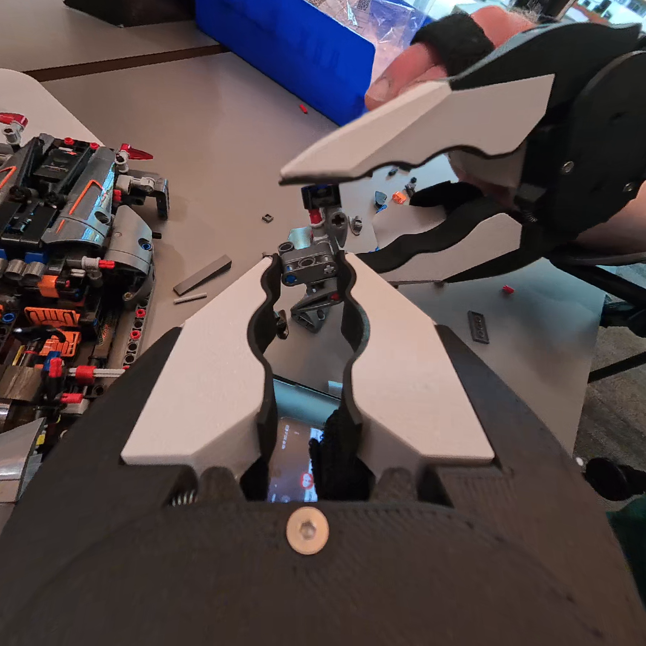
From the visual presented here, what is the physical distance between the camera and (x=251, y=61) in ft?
1.431

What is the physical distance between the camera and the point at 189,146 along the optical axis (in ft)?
1.073

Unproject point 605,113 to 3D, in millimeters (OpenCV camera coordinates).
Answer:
(110, -83, 132)

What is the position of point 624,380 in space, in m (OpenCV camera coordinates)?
(1.288, 0.234, 1.556)

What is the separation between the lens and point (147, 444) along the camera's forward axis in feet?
0.216

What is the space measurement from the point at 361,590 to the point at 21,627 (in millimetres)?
41

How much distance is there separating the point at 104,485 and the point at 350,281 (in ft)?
0.276

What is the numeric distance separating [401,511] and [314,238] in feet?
0.379

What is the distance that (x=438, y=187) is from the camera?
0.181 metres

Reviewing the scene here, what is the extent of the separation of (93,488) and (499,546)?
0.209 feet

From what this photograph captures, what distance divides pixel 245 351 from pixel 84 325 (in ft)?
0.542

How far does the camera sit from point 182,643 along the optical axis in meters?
0.043

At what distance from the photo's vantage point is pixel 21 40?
32.1cm

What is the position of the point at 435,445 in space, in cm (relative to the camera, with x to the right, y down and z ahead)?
(2.1, 2.2, 6.8)

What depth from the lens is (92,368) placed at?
0.185 meters

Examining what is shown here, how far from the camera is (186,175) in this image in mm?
307

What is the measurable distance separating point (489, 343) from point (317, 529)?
314mm

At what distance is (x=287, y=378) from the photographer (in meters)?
0.248
